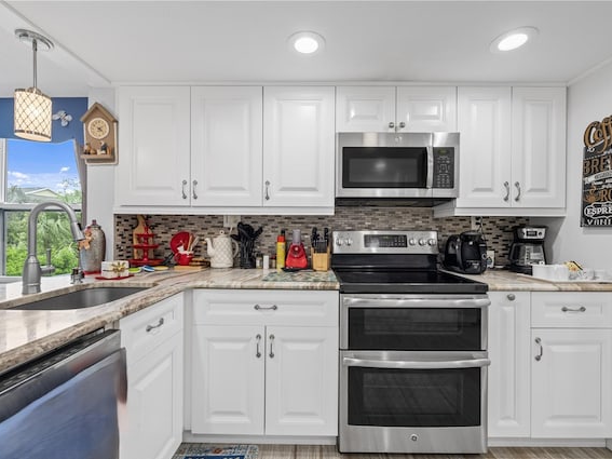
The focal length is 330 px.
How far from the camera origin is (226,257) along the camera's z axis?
2319 millimetres

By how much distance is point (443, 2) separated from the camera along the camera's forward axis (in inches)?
53.7

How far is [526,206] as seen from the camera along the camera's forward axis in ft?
6.80

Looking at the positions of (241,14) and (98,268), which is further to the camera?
(98,268)

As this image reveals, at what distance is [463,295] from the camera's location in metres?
1.70

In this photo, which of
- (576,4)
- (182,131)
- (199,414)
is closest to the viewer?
(576,4)

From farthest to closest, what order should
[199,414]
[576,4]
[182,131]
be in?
[182,131]
[199,414]
[576,4]

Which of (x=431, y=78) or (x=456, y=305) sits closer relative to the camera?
(x=456, y=305)

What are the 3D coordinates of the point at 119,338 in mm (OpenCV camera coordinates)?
(-643, 376, 1145)

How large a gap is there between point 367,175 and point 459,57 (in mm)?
791

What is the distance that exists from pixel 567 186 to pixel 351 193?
136 centimetres

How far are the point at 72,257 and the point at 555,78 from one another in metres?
3.61

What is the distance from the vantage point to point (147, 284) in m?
1.73

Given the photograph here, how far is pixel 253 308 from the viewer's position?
5.78 ft

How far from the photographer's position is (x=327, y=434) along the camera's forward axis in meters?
1.75

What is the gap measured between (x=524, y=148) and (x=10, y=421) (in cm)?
259

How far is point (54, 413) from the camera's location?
83cm

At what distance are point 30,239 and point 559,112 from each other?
2.94m

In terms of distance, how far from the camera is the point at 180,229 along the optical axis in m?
2.46

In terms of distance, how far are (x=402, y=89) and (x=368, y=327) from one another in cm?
146

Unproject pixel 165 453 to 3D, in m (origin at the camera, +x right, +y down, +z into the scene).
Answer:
(-0.65, 1.03, 1.53)

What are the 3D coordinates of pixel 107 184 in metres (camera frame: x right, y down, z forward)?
(-1.32, -0.30, 2.21)

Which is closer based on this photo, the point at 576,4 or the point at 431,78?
the point at 576,4
